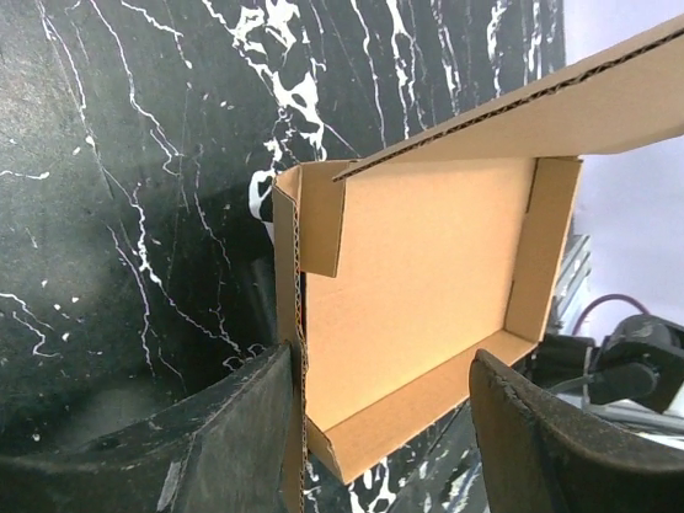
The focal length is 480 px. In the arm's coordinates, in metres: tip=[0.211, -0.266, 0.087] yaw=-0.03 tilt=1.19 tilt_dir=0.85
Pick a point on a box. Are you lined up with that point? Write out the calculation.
Box: at (420, 249)
Spot straight below the gripper: (222, 339)
Gap right in the image: about 0.096 m
Gap up in the image: about 0.038 m
Image right, in the arm's axes = (cos(yaw), sin(yaw)) = (cos(-0.03), sin(-0.03)) = (1.000, -0.030)
Image up, in the arm's axes = (-sin(yaw), cos(yaw)) = (0.030, 1.000)
Move = gap right * image right + gap up * image up = 0.096 * (1.000, -0.030) + 0.038 * (0.030, 1.000) = (0.097, 0.035) m
Target = tip + move = (0.211, -0.266) + (0.097, 0.035) = (0.308, -0.231) m
Length of the move = sqrt(0.097^2 + 0.035^2) = 0.103 m
Lined up (within 0.02 m)? 0.103 >= 0.02, so no
